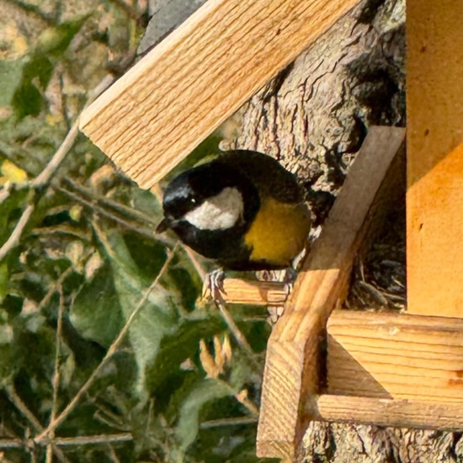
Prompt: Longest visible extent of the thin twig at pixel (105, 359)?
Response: 13.3cm.

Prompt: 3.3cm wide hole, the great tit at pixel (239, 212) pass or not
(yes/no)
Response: No.

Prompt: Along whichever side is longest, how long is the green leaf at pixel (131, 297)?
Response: 8.6cm.

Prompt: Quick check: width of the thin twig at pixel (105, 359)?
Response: 0.3cm.

